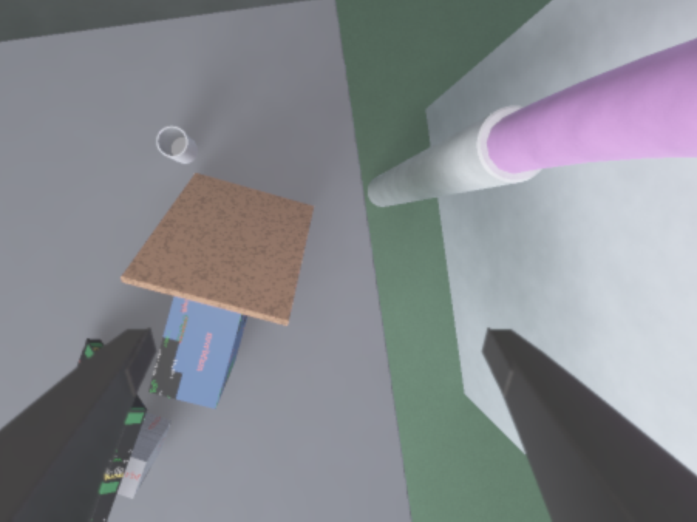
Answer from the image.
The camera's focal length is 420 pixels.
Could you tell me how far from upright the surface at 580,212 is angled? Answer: around 0 degrees
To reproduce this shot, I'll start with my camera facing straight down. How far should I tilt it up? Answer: around 9 degrees
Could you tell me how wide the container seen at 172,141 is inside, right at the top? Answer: around 2.9 centimetres
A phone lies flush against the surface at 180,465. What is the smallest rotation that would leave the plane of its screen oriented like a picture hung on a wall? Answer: around 90 degrees
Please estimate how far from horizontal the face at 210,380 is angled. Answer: around 0 degrees
